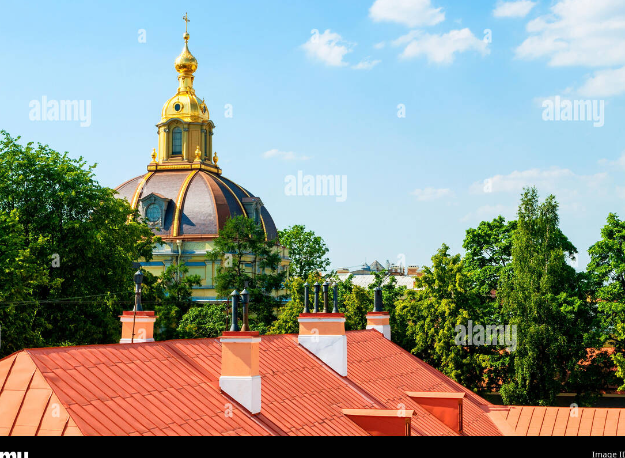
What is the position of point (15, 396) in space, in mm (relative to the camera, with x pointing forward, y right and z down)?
(10073, -3956, 2222)

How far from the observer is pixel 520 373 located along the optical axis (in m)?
34.5

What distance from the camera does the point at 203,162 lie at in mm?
69430

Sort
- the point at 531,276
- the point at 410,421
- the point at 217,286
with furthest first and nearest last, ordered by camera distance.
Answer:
the point at 217,286
the point at 531,276
the point at 410,421

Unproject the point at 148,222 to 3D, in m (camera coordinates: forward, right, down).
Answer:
(61.12, -13.29, -0.52)

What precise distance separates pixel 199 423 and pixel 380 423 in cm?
463

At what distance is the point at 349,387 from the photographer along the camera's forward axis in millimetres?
17655

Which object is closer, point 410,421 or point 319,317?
point 410,421

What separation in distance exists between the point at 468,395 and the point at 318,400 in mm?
8355

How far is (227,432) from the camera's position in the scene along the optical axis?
12.1m

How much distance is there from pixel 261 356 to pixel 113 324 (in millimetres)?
18371

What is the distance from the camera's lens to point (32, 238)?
32.4 m

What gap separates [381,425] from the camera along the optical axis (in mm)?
15094

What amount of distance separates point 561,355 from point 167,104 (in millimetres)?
49812

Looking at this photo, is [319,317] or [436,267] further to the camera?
[436,267]

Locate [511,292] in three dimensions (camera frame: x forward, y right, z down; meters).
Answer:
(35.69, 9.45, 3.03)

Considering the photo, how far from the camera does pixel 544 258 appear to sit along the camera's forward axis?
36.3m

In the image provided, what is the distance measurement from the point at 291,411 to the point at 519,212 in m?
25.9

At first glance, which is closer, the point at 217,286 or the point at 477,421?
the point at 477,421

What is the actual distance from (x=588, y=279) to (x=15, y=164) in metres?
27.7

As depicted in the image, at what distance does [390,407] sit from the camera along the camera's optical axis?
1797cm

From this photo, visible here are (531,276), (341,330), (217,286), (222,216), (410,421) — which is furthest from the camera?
(222,216)

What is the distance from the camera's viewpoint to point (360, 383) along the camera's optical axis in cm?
1842
